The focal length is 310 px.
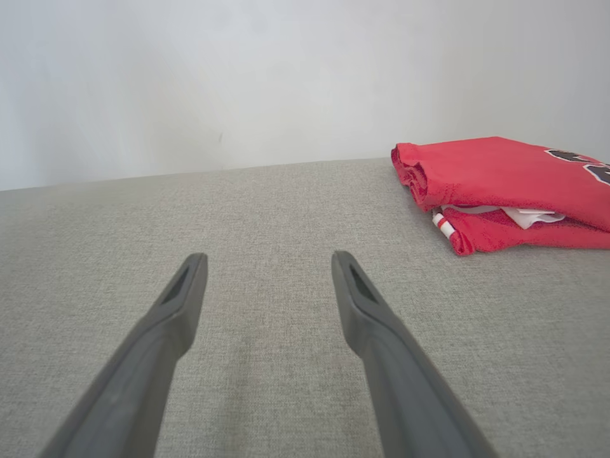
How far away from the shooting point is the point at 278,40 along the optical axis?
482 millimetres

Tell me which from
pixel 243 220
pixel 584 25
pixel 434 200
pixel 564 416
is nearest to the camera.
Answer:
pixel 564 416

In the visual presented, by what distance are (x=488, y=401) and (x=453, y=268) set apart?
0.296 feet

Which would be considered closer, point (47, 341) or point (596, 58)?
point (47, 341)

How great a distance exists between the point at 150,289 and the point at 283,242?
10.2 centimetres

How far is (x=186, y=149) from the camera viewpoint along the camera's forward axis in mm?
558

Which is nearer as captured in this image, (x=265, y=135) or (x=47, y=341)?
(x=47, y=341)

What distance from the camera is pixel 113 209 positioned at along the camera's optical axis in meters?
0.311

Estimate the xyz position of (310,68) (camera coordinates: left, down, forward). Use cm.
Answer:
(-0.7, -24.9, 50.2)

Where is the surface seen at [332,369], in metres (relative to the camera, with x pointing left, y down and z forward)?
(-0.014, 0.073, 0.157)

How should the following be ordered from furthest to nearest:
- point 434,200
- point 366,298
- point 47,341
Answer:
1. point 434,200
2. point 47,341
3. point 366,298

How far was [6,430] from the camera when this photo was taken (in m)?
0.133

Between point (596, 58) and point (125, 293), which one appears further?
point (596, 58)

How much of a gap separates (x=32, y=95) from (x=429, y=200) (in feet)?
2.125

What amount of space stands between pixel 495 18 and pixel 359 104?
21.6cm

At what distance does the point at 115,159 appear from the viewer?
0.561 m

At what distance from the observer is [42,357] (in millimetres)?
164

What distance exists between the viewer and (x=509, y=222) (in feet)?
0.777

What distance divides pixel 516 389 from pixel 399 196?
7.36 inches

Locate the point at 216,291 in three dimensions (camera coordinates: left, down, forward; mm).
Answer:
(59, 42, 202)

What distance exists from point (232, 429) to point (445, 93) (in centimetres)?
55.9

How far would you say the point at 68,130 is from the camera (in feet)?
1.741

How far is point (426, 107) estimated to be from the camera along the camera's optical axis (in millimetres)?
537
